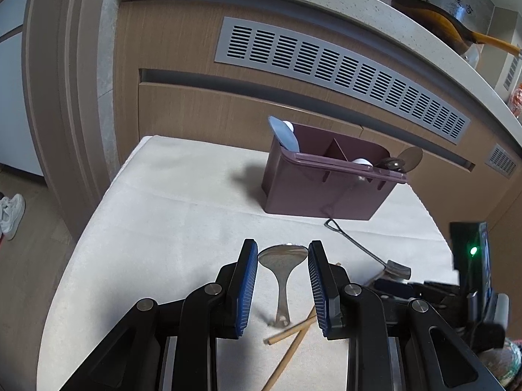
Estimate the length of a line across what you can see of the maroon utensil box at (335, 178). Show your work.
True size ~ 12.5 cm
Edges: (328, 217), (343, 135)
Apparent size = sqrt((343 - 328)**2 + (217 - 135)**2) = 83 px
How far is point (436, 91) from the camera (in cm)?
37.0
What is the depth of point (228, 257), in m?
0.239
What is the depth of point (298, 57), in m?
0.331
